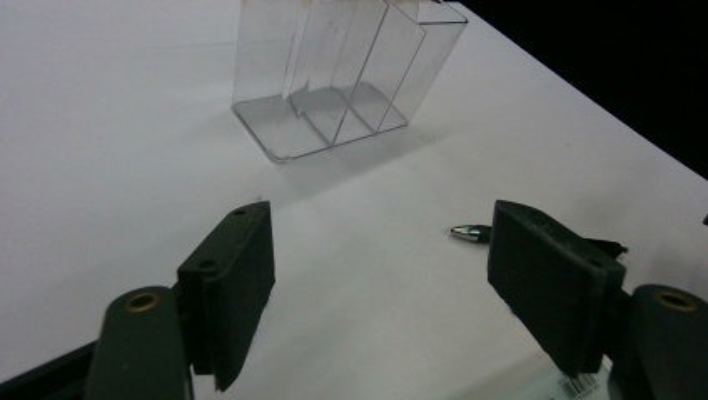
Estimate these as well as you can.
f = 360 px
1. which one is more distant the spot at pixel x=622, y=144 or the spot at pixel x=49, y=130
spot at pixel x=622, y=144
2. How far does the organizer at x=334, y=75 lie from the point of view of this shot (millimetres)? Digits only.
187
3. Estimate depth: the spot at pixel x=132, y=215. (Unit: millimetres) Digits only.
166
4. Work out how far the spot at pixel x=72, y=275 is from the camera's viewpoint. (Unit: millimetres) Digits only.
142
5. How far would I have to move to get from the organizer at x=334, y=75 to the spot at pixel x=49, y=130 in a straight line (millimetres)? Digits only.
146
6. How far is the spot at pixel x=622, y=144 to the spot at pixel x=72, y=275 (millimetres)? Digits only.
515
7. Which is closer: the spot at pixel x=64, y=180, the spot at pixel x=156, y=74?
spot at pixel x=64, y=180
